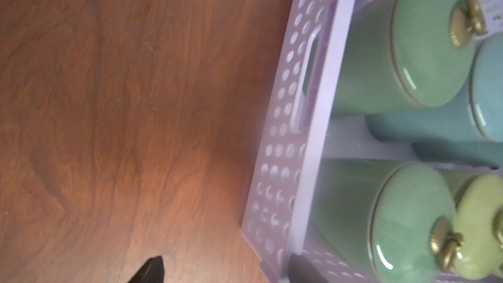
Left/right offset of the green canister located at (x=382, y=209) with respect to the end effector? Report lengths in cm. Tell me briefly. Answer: 8.6 centimetres to the right.
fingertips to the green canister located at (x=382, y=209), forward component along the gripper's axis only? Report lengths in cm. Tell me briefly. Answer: Approx. 2.1 centimetres.
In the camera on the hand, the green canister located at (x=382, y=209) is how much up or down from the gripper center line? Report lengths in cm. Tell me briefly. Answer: Target offset 1.1 centimetres up.
